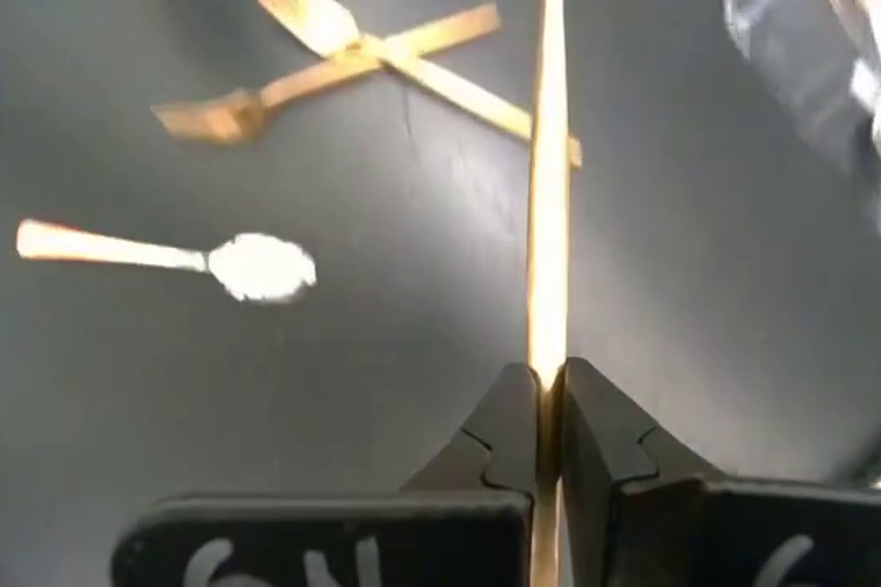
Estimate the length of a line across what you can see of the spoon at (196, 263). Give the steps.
True size ~ 16.7 cm
Opposite edges: (19, 252), (313, 271)
Apparent size = sqrt((313 - 19)**2 + (271 - 252)**2) = 295 px
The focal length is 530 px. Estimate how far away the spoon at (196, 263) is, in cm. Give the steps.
Distance = focal length * true size / apparent size = 530 * 16.7 / 295 = 30.0 cm
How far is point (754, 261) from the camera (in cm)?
35.7
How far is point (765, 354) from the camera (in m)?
0.355
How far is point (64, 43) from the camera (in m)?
0.312
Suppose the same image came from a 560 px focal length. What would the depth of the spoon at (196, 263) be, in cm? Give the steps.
Distance = focal length * true size / apparent size = 560 * 16.7 / 295 = 31.7 cm
